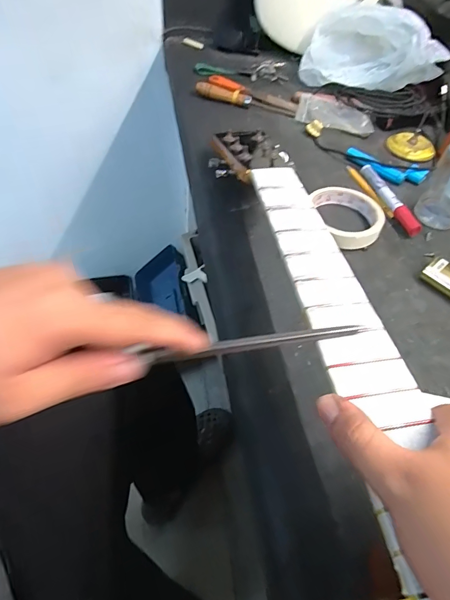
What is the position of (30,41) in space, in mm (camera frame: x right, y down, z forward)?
(-604, -802, 1204)

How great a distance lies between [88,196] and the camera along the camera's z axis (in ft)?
3.70

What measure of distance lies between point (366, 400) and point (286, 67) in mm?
698

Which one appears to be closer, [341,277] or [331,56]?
[341,277]

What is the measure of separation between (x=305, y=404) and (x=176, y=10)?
0.87 metres

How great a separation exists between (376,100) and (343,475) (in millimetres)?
610

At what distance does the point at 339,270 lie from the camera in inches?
12.17

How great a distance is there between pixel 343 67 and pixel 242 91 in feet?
0.64

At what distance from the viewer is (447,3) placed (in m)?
0.61

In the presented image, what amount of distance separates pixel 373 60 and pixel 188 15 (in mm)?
423

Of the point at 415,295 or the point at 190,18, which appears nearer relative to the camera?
the point at 415,295

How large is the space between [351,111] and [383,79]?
94mm

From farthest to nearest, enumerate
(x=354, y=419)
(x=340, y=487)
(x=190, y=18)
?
(x=190, y=18) → (x=340, y=487) → (x=354, y=419)

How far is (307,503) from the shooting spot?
0.990 ft

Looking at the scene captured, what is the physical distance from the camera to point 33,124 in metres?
1.56

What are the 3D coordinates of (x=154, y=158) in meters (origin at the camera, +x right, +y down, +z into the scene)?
(-0.185, -0.372, 1.023)

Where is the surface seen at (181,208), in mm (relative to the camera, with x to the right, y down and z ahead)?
(-126, -265, 1132)

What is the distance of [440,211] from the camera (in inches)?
19.06

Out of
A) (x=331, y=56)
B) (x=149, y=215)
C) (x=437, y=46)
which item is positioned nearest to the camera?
(x=437, y=46)

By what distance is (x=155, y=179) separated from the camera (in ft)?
3.51

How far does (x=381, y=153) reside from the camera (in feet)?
1.96

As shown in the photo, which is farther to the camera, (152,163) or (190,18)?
(152,163)

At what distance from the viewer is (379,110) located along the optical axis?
0.63 metres
